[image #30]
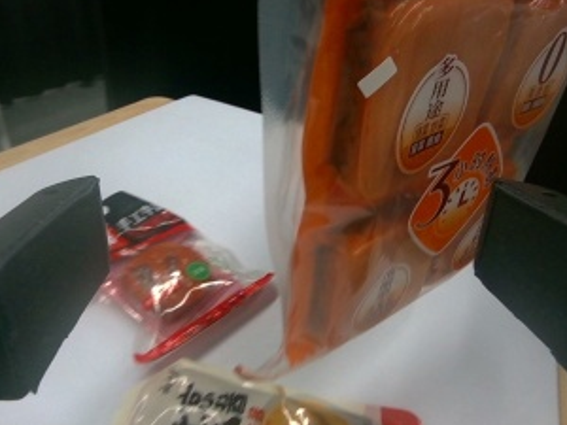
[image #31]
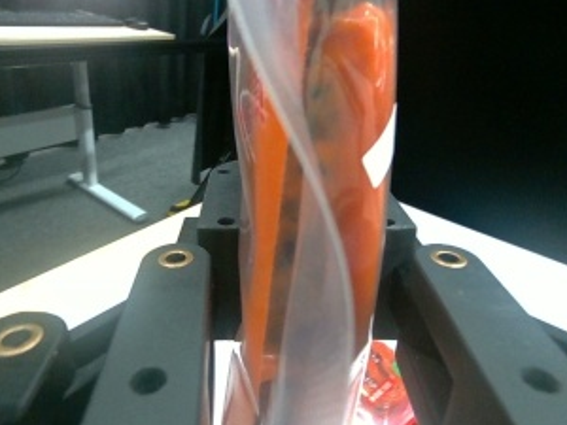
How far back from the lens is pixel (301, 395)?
Roughly 7.7 cm.

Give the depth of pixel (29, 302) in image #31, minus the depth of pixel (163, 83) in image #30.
-103.4 cm.

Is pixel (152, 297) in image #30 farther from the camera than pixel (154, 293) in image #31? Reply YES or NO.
YES.

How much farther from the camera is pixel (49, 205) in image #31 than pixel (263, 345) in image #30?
144.1 cm.

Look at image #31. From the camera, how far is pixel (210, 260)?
Roughly 7.9 cm.

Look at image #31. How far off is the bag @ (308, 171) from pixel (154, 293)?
Roughly 3.2 cm.

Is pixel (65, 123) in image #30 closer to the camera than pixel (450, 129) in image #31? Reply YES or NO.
NO.

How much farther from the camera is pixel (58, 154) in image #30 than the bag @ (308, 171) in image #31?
38.1 cm.

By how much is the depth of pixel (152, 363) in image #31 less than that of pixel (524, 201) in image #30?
3.0 cm.

